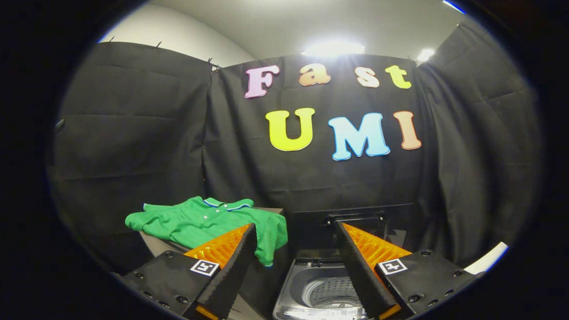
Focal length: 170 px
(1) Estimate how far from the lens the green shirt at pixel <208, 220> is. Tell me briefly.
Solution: Estimated at 36.1 cm.
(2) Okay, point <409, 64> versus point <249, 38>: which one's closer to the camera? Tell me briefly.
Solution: That's point <409, 64>.
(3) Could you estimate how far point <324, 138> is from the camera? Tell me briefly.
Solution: The camera is 105.0 cm from point <324, 138>.
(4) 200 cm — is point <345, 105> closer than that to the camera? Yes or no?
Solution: yes
